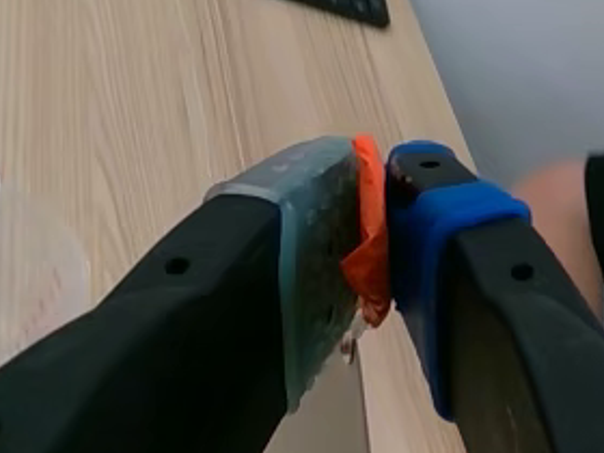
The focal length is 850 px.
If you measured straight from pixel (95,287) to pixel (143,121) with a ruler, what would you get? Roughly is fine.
13 cm
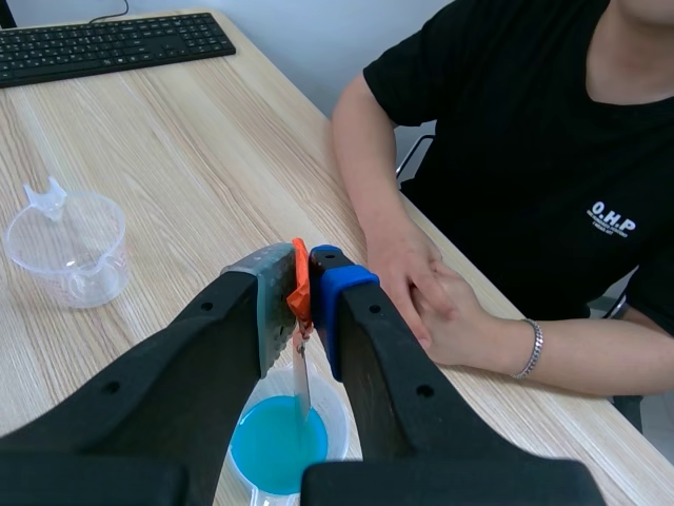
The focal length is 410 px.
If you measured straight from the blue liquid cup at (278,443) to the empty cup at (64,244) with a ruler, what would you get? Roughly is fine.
30 cm
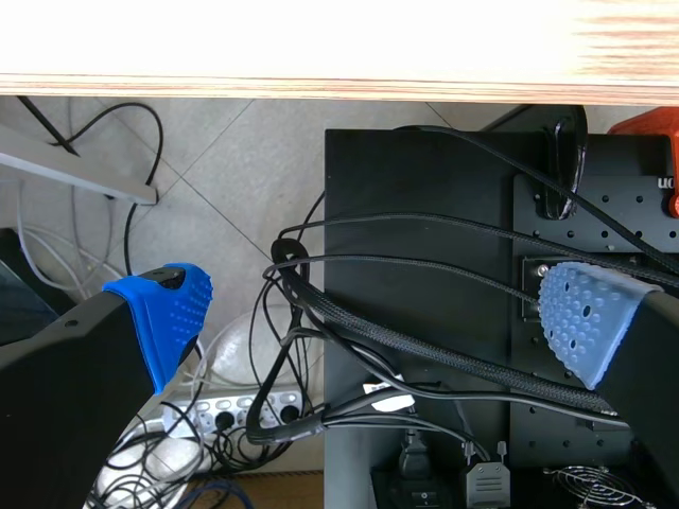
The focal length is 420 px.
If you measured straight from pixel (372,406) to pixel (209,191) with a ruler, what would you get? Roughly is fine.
65 cm
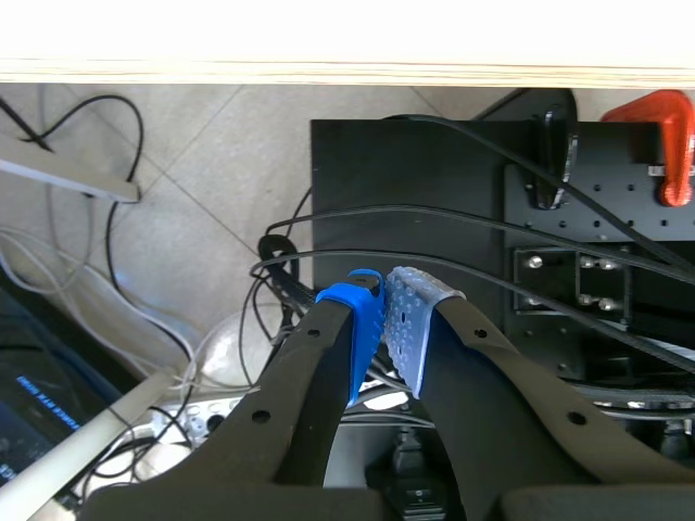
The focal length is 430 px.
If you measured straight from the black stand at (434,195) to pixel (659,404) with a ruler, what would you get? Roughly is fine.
23 cm
